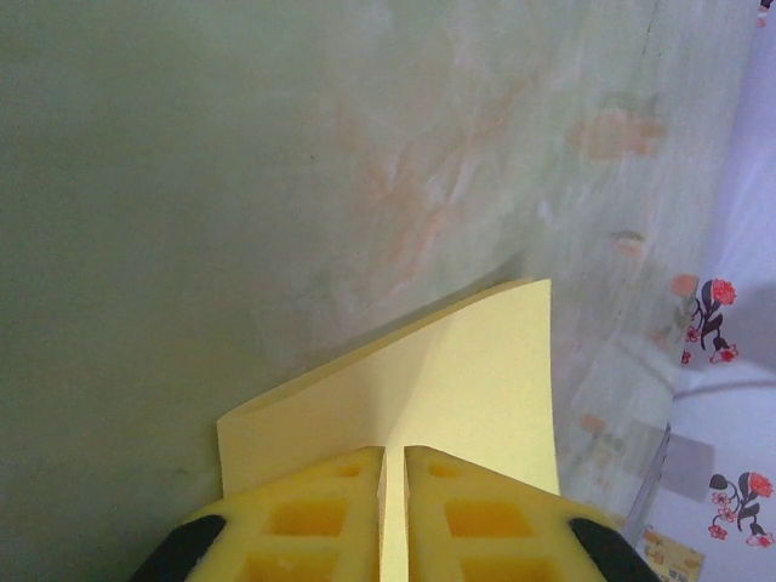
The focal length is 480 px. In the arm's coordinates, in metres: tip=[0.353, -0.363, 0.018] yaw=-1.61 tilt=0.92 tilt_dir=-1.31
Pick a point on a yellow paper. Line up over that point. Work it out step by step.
Yellow paper: at (456, 382)
Going straight down, the gripper lands at: (384, 435)
Error right in the picture ≈ 0.026 m
Error up in the picture ≈ 0.002 m
Picture right, in the arm's axes = (cos(yaw), sin(yaw)) = (cos(-1.61), sin(-1.61)) = (-0.039, -0.999)
Picture up, in the arm's axes = (-sin(yaw), cos(yaw)) = (0.999, -0.039)
Move = error right × picture right + error up × picture up = 0.026 × (-0.039, -0.999) + 0.002 × (0.999, -0.039) = (0.001, -0.026) m
Goal = tip + move = (0.353, -0.363) + (0.001, -0.026) = (0.354, -0.389) m
Length of the move = √(0.001² + (-0.026)²) = 0.026 m
Lined up to begin with (within 0.02 m)? 0.026 ≥ 0.02, so no
